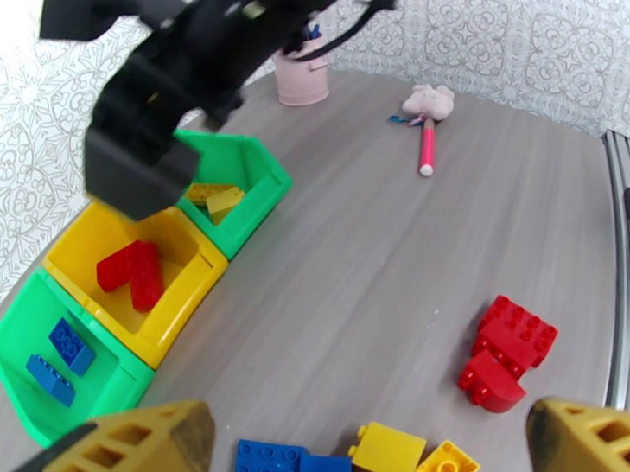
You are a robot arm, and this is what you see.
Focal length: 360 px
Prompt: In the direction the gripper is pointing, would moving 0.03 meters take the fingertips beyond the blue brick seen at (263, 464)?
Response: nope

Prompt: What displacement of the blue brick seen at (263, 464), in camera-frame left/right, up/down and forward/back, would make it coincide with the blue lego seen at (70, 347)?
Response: left: 0.215 meters / up: 0.049 meters / forward: 0.044 meters

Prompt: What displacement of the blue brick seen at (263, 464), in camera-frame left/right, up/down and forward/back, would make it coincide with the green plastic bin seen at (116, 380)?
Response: left: 0.123 meters / up: 0.043 meters / forward: 0.010 meters

